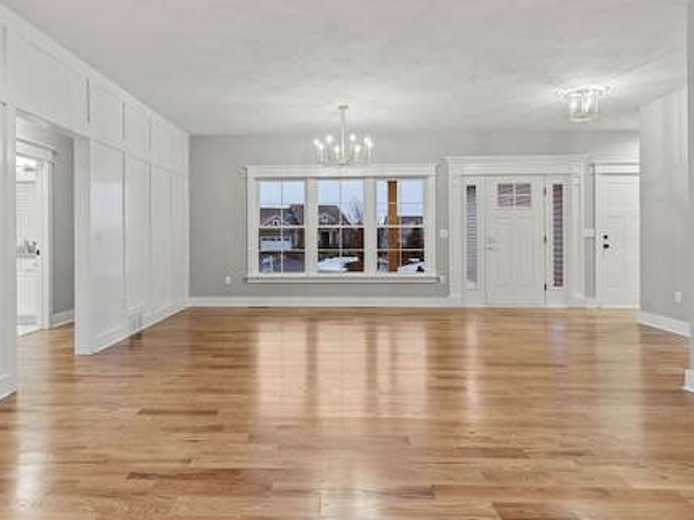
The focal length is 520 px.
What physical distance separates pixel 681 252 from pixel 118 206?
5973mm

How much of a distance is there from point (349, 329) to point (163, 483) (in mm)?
3794

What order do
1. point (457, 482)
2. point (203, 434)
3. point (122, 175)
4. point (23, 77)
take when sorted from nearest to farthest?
point (457, 482) < point (203, 434) < point (23, 77) < point (122, 175)

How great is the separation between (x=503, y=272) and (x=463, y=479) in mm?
5931

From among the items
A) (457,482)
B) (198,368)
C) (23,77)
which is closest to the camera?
(457,482)

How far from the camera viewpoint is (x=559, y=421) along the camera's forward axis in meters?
3.05

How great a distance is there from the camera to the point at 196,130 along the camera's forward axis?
7210 millimetres

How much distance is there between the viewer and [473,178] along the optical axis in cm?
780

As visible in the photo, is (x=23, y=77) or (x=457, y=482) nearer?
(x=457, y=482)

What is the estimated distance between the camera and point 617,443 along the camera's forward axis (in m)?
2.73

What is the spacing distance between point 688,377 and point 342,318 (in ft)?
12.4

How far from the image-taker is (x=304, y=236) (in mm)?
7851

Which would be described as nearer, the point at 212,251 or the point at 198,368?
the point at 198,368

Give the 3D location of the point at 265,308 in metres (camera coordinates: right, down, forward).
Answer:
(-1.20, 0.71, 7.55)

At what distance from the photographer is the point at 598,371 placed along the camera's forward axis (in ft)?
13.8

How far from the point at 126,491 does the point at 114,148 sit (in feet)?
12.5

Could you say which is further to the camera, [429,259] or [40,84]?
[429,259]

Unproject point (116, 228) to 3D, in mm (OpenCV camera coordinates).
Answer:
(-2317, -317, 5032)

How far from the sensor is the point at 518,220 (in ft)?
25.8

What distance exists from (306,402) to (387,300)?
182 inches

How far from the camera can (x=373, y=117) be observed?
21.8 ft

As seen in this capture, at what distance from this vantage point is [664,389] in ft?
12.2

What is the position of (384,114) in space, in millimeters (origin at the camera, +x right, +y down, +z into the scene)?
(462, -1837, 6486)
